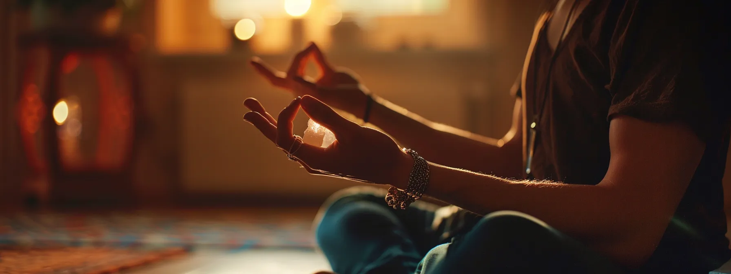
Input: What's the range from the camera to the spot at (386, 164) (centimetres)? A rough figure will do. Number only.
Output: 71
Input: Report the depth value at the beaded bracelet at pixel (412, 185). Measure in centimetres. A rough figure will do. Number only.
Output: 71
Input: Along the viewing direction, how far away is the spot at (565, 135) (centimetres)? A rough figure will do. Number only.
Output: 82
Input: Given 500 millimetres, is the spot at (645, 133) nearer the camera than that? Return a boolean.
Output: False
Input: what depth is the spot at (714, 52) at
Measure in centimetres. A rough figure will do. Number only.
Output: 69
